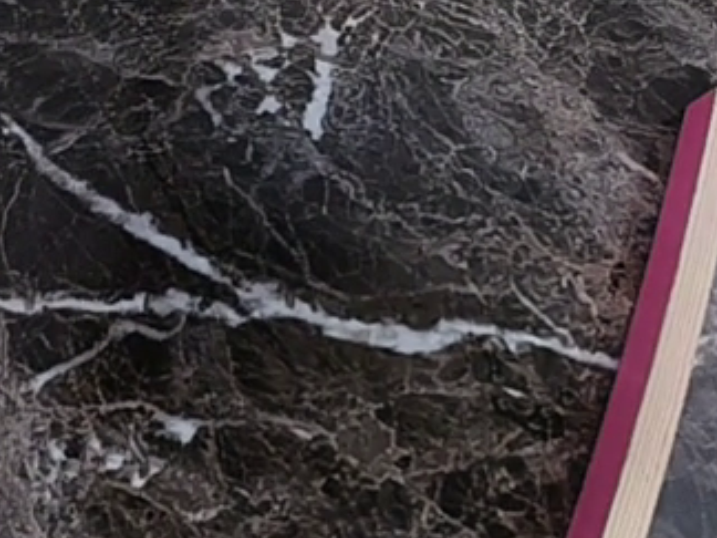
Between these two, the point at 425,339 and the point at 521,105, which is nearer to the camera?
the point at 425,339

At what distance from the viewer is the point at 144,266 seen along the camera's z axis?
198 mm

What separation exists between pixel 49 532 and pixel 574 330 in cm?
16.0

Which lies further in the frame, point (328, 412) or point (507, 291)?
point (507, 291)

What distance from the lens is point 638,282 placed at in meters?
0.234

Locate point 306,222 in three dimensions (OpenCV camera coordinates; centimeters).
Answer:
(-1.4, -1.3, 21.2)

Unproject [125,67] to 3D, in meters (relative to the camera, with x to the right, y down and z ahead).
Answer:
(-0.068, -0.059, 0.210)

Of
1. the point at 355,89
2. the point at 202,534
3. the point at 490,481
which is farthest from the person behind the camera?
the point at 355,89

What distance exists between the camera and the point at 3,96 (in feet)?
0.654

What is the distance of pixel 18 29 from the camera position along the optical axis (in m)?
0.205

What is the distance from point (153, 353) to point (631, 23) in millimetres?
203

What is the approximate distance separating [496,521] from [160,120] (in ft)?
0.483

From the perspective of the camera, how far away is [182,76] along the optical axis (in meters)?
0.213

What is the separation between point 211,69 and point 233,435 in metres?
0.104

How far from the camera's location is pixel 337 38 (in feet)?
0.750

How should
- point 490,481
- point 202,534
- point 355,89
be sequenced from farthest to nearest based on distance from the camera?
point 355,89
point 490,481
point 202,534

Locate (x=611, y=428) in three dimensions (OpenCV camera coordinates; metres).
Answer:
(0.075, 0.047, 0.213)

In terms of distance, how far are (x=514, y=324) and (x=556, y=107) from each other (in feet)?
0.250

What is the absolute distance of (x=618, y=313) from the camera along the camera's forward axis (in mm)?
229

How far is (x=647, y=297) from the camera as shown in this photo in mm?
226

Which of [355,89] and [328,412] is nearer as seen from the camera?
[328,412]

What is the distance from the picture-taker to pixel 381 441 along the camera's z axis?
0.659ft
